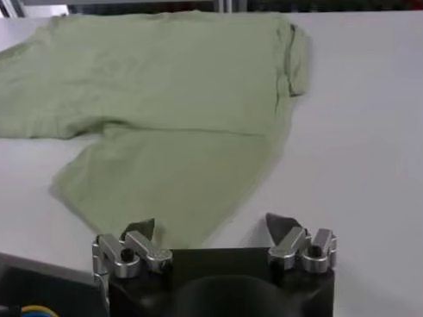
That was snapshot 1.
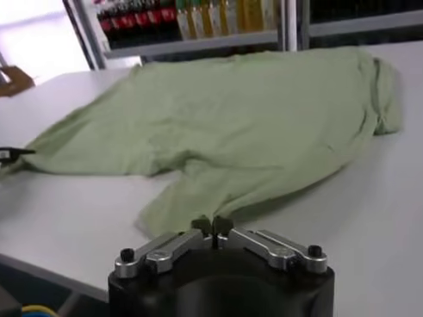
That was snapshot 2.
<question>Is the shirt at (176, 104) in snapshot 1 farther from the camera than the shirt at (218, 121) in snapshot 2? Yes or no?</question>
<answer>No.</answer>
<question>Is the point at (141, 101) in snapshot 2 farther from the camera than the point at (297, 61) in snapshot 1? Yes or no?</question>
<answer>Yes.</answer>
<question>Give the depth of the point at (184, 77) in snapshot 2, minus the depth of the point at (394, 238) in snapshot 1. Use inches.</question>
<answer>16.0 inches.</answer>
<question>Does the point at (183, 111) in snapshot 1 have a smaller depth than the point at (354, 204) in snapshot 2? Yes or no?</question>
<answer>No.</answer>
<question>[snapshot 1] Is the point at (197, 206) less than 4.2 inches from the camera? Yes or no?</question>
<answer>No.</answer>
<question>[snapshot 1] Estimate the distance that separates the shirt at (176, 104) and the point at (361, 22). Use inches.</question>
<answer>Approx. 15.8 inches.</answer>
